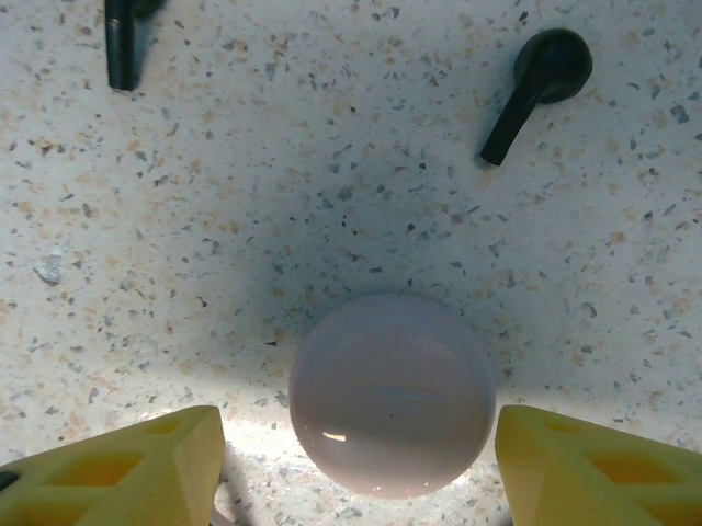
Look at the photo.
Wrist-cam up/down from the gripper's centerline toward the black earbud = up
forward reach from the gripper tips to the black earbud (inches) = 1.4
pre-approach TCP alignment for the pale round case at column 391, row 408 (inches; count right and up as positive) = +0.3, +0.1
